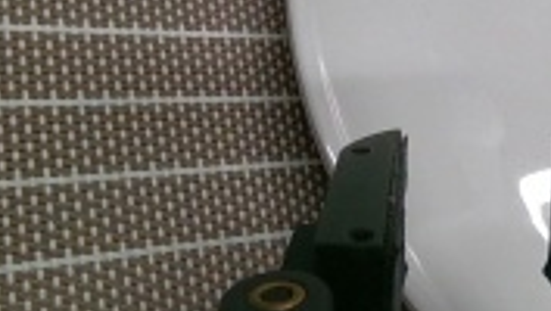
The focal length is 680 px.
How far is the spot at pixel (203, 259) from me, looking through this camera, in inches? Roughly 4.6 inches.
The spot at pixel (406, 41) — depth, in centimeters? Roughly 12.6 centimeters.
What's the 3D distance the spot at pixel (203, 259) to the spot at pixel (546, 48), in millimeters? Roughly 90 millimeters.
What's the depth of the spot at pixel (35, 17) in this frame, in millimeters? Roughly 120 millimeters.
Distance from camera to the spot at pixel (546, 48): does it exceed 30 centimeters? No.
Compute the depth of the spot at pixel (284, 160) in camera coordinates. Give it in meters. Roughly 0.127 meters.
